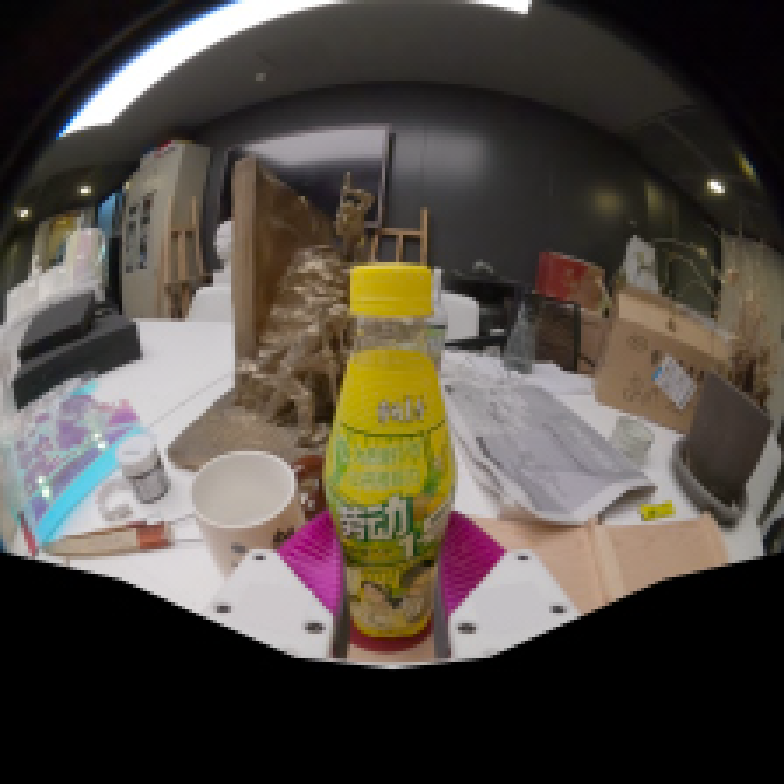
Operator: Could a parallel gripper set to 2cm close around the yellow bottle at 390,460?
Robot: No
